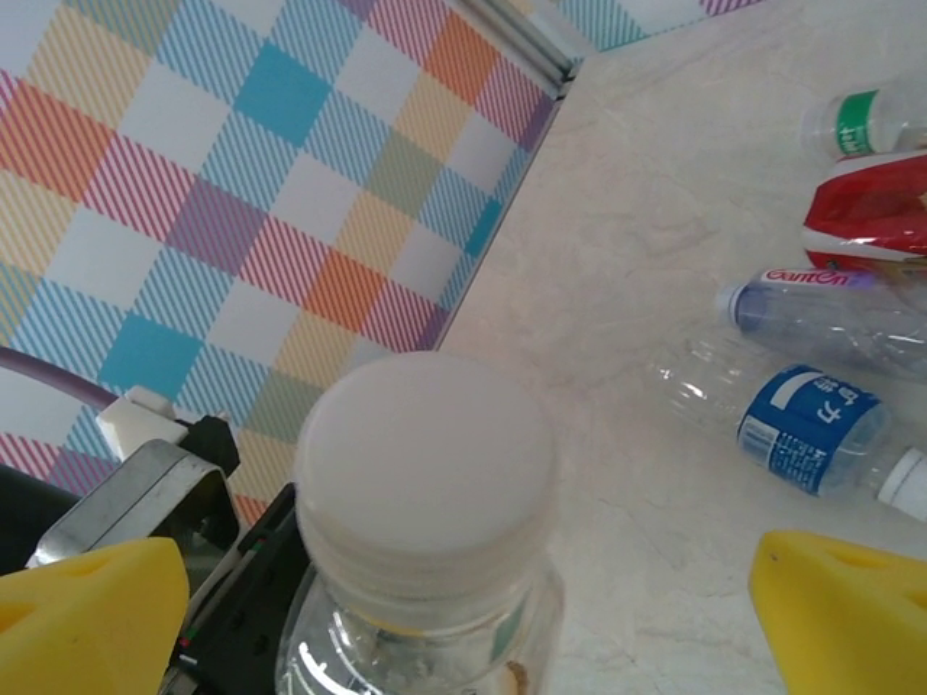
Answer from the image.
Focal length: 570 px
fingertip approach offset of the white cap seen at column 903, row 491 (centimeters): 14.8
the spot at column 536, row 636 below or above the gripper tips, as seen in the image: below
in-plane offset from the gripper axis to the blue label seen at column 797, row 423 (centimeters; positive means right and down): 17.6, 9.3
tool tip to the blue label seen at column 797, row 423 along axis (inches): 7.1
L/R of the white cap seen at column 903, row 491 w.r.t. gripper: right
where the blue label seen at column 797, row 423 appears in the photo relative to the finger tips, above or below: above
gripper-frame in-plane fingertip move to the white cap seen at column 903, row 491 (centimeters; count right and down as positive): 21.4, 11.0
